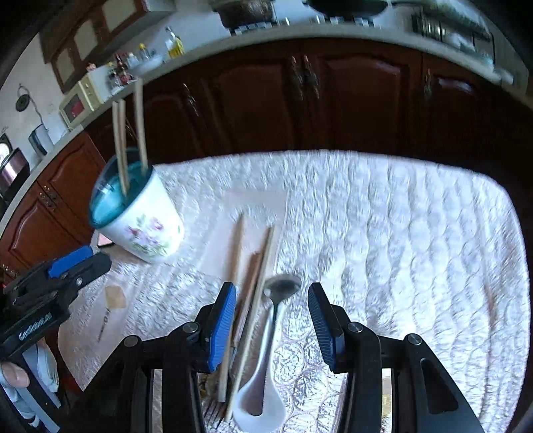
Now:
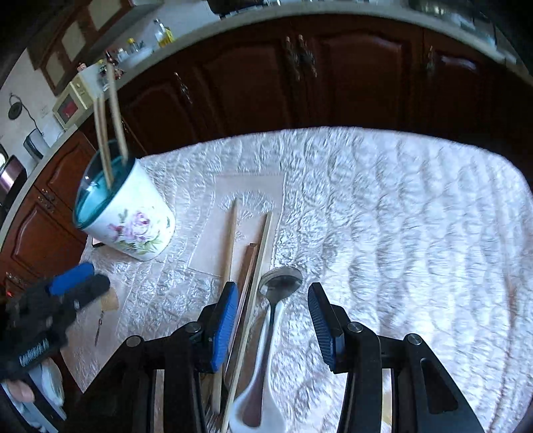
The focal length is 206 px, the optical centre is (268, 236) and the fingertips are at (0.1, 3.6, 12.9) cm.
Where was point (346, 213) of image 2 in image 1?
[340, 228]
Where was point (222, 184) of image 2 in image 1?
[231, 197]
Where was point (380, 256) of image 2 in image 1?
[369, 266]
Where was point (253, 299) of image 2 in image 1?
[257, 300]
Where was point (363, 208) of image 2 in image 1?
[355, 224]
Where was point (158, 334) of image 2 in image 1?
[165, 332]
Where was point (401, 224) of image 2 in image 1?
[388, 239]
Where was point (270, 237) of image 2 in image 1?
[273, 247]
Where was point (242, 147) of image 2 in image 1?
[250, 165]
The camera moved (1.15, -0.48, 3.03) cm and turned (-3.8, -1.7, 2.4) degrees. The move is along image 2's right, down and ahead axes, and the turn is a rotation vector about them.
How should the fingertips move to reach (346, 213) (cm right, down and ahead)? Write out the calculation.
Match in image 1: (340, 228)
Lens distortion: small
With the camera's turn undone = (340, 228) rotated by (3.8, 1.7, -2.4) degrees = (347, 211)
Shift in y = 211 - 213 = -2 px, too small to triangulate
Estimated depth ~ 20.4 cm
Right of the camera ~ 8.2 cm
Down from the camera ~ -2.4 cm
Offset = (right, down, depth) - fingertips = (8.2, -2.4, 20.4) - (0.1, 3.6, 12.9) = (8.1, -6.0, 7.5) cm
If I closed now, would that point be between the fingertips? no
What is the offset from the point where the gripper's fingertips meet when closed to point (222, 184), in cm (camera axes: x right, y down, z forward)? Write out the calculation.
Match in image 1: (231, 197)
Lens distortion: small
With the camera's turn undone = (231, 197) rotated by (3.8, 1.7, -2.4) degrees = (235, 184)
Shift in x = 235 - 222 = 13 px
Pixels from centre = 235 - 268 = -33 px
Depth = (focal length * move right - pixels from centre * move ahead) / shift = (206 * 1.15 - (-33) * 3.03) / 13 = (236.9 - (-99.99)) / 13 = 336.89 / 13 = 25.9 cm
Right of the camera ~ -6.0 cm
Down from the camera ~ -6.9 cm
Offset = (right, down, depth) - fingertips = (-6.0, -6.9, 25.9) - (0.1, 3.6, 12.9) = (-6.1, -10.5, 13.0) cm
If I closed now, would that point be between the fingertips? no
